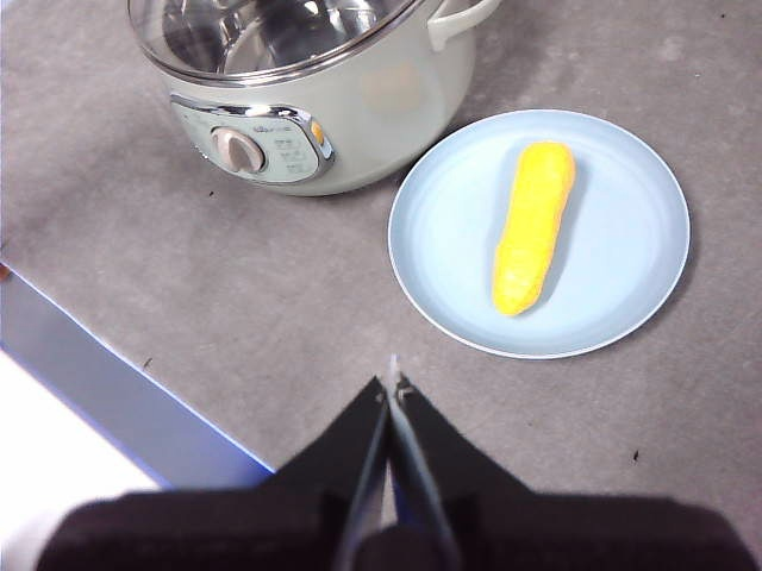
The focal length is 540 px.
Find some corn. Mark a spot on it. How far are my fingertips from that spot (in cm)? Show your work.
Where the fingertips would meet: pixel (390, 387), depth ~ 13.4 cm
Corn: pixel (532, 226), depth ~ 35.6 cm
Forward = object depth - fingertip depth = 35.6 - 13.4 = 22.2 cm
Right of the fingertips ~ 9.4 cm
Down from the fingertips ~ -6.4 cm
Straight-line distance = sqrt(forward**2 + right**2 + down**2) = sqrt(22.2**2 + 9.4**2 + (-6.4)**2) = 24.9 cm
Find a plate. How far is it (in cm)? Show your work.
Location: (442, 256)
Edge pixels: (387, 234), (691, 234)
Apparent span = 691 - 387 = 304 px
Real span ~ 20.0 cm
Depth = focal length * real span / apparent span = 540 * 20.0 / 304 = 35.5 cm
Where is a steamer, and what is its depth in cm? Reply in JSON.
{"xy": [358, 106], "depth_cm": 35.1}
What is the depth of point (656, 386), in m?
0.33
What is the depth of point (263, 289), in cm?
42.1
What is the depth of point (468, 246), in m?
0.39
